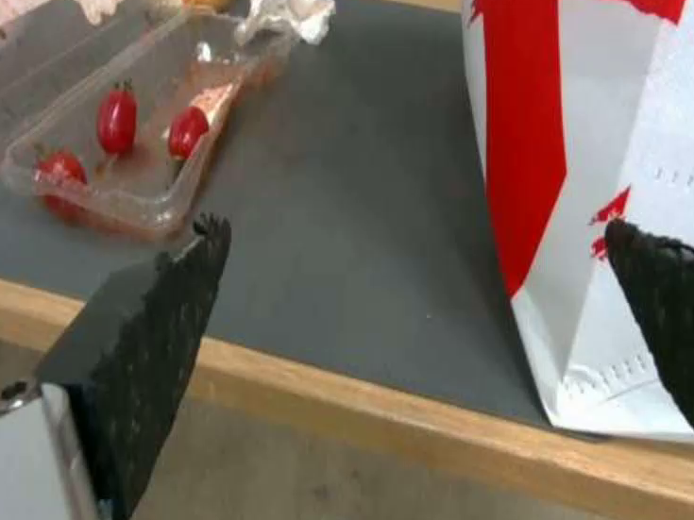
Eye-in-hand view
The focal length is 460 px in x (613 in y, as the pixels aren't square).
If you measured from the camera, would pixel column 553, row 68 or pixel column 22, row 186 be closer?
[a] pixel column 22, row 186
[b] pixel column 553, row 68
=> b
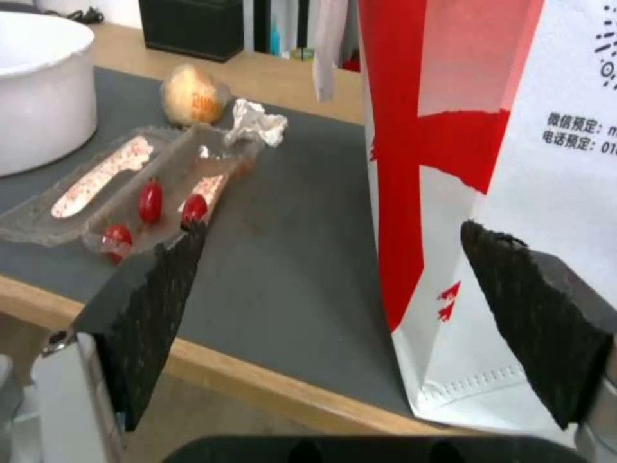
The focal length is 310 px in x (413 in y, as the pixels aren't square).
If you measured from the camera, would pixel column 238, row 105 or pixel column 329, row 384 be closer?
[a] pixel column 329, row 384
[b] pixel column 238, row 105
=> a
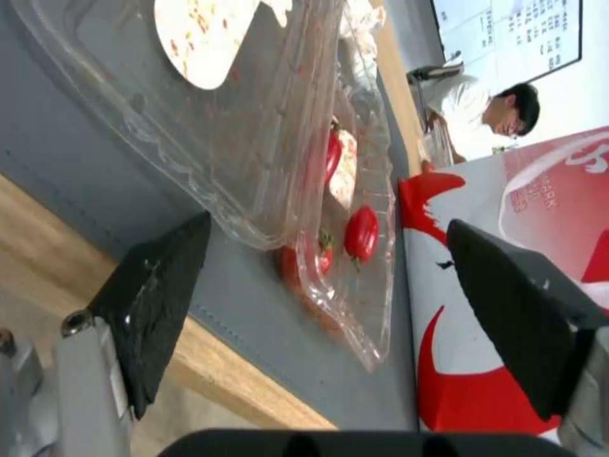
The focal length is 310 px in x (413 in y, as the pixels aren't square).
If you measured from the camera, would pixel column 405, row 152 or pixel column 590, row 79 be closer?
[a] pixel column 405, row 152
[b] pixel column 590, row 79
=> a
